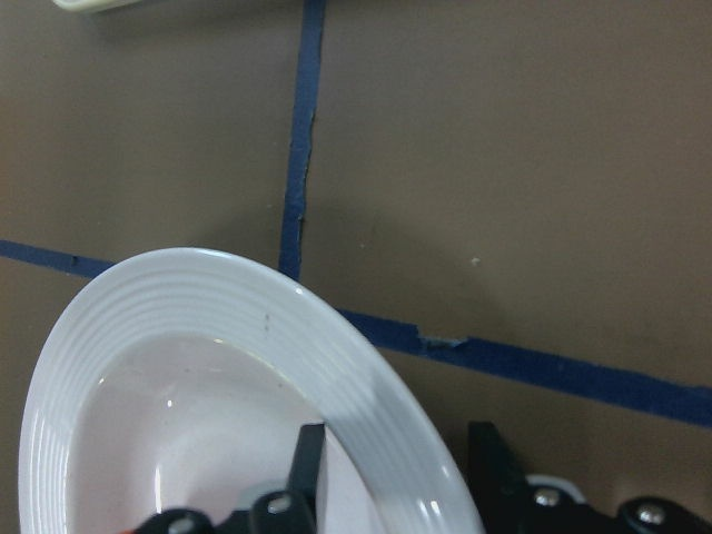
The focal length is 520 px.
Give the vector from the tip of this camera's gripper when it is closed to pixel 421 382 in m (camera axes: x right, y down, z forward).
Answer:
(0.008, -0.021, 0.006)

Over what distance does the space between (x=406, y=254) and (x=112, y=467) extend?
15.7cm

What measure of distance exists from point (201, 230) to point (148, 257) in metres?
0.043

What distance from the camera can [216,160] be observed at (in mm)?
213

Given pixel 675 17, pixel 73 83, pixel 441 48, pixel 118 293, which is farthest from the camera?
pixel 73 83

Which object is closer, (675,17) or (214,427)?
(675,17)

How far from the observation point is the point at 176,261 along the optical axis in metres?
0.172

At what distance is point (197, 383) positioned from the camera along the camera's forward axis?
0.194 m

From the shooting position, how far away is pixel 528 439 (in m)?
0.150

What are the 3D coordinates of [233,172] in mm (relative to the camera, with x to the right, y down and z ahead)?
(-50, -38, 209)

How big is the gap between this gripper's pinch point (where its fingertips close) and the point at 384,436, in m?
0.030

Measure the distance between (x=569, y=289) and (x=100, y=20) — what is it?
0.250 metres

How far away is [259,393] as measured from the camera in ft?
0.597

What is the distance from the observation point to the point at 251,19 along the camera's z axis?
0.201m

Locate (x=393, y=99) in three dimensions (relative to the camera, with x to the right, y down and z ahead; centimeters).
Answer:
(1.1, -5.5, 17.0)

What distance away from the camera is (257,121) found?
20.1 centimetres

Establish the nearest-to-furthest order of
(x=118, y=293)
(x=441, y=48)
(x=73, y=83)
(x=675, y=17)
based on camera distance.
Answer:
(x=675, y=17), (x=441, y=48), (x=118, y=293), (x=73, y=83)

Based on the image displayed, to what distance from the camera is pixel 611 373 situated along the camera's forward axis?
13.8 cm

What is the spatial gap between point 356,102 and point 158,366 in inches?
4.72

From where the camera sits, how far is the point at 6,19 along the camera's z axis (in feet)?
0.990

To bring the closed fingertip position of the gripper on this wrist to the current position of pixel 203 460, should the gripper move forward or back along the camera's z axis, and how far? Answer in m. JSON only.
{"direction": "forward", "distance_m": 0.046}

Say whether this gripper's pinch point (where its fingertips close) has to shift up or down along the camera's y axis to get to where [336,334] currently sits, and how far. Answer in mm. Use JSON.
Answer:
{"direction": "up", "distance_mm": 39}

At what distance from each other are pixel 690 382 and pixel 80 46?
0.297m

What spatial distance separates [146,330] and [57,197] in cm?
14.0

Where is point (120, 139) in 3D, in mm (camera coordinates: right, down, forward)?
(-113, -61, 247)

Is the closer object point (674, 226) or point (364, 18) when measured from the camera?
point (674, 226)

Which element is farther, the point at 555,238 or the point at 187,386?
the point at 187,386
